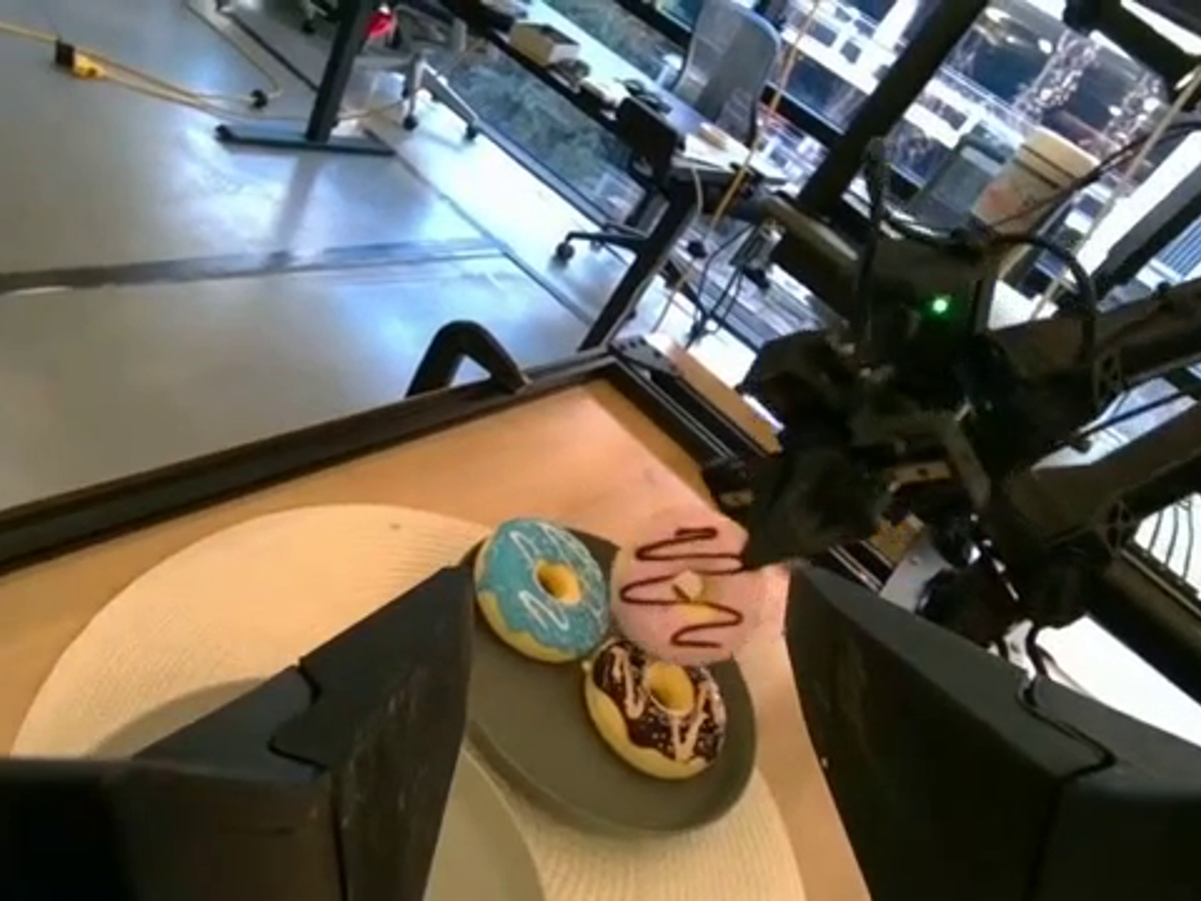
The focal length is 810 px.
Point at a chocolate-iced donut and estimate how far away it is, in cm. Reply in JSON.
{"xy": [656, 707], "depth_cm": 42.5}
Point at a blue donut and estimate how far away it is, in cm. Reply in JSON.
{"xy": [541, 594], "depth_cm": 43.7}
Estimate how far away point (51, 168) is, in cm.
215.3
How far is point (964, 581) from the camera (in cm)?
63.6
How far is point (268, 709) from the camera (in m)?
0.064
